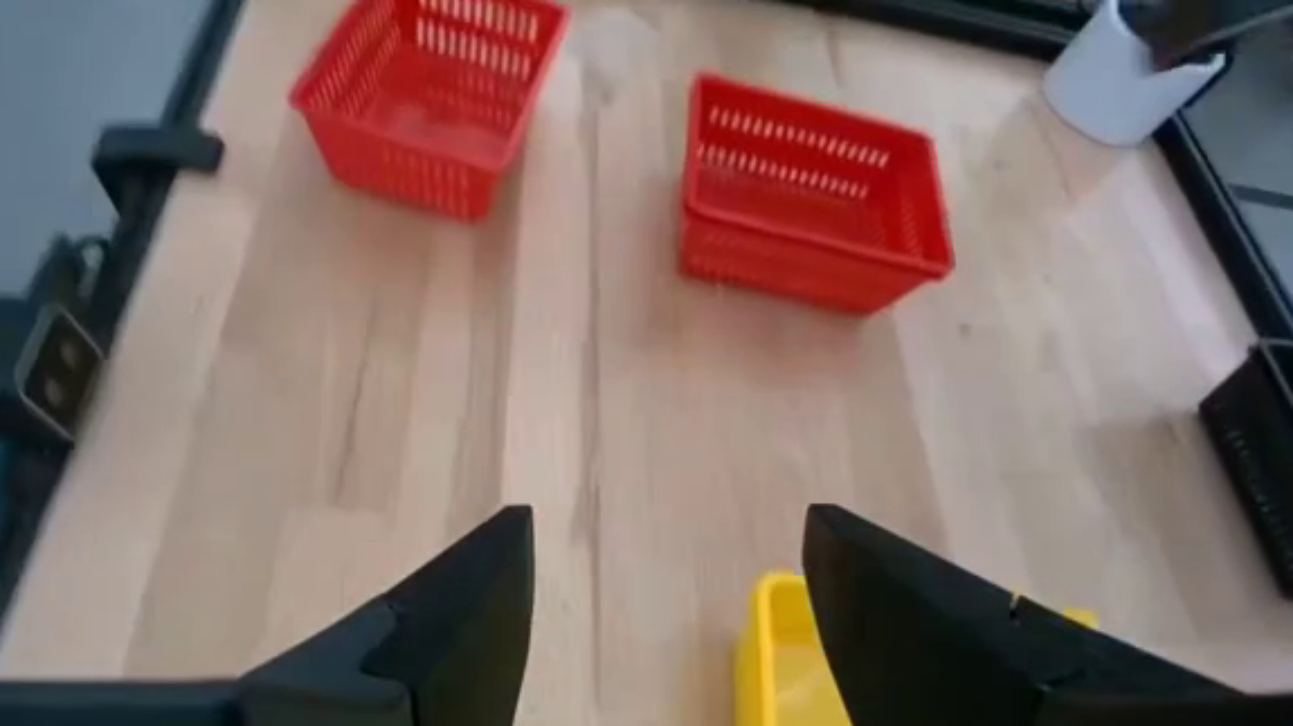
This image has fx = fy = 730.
**What does the red basket seen at 812,183 measure across? No need to be exact.**
6 inches

**Tell me the distance from the viewpoint to the red basket seen at 812,183. No need to be exact.**
18 inches

